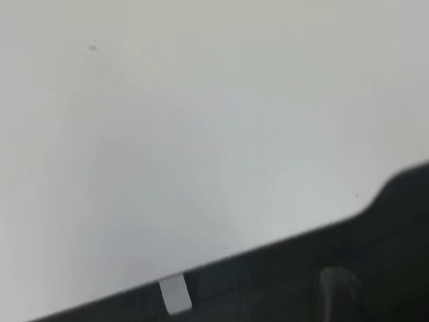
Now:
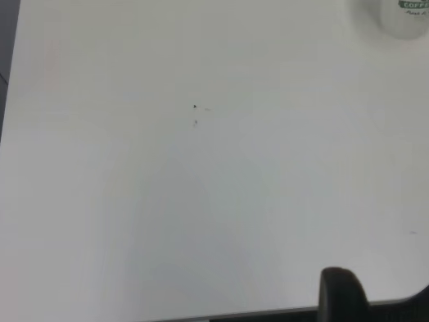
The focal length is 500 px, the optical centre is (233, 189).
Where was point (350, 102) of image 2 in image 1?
[263, 13]
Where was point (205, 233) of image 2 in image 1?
[139, 193]
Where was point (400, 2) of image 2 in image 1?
out of view
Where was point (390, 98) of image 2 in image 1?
[304, 1]
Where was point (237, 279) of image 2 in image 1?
[183, 234]
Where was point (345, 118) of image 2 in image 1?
[261, 33]
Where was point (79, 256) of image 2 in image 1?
[9, 247]
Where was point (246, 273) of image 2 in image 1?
[191, 225]
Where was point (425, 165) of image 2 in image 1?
[352, 70]
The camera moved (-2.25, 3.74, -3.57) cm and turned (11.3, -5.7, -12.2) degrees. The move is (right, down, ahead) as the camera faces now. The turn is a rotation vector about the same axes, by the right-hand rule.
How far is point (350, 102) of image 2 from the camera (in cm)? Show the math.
Same point in image 1: (263, 13)
Lens distortion: small
Corrected for the turn = (263, 13) rotated by (-11.3, 5.7, 12.2) degrees = (336, 131)
Parallax in y = 131 − 102 = 29 px
Pixels from centre = 131 − 189 = -58 px
Depth = (focal length × move down − pixels from centre × move ahead) ÷ parallax = (500 × 3.74 − (-58) × (-3.57)) ÷ 29 = (1870 − 207.06) ÷ 29 = 1662.94 ÷ 29 = 57.3 cm
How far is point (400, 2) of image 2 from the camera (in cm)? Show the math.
Same point in image 1: out of view, so can't triangulate
Estimated depth ≈ 54.8 cm
